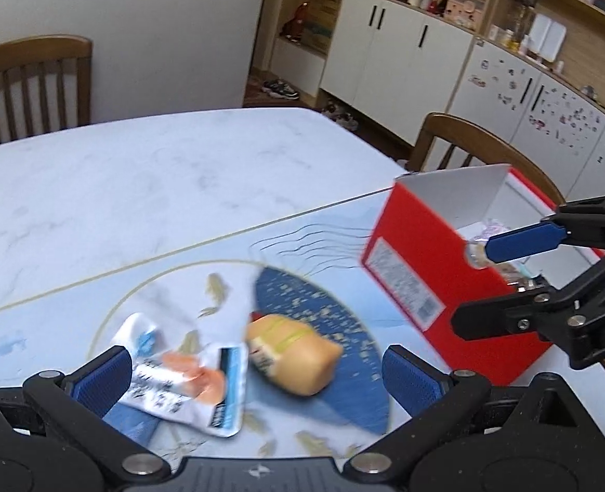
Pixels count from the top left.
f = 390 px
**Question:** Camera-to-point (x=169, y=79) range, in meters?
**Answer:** 1.163

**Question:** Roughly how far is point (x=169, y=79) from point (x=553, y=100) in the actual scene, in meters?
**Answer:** 1.730

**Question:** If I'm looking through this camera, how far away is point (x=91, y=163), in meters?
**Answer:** 0.439

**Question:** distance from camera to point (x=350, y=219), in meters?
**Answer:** 0.487

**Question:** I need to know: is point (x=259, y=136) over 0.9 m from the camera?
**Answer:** No.

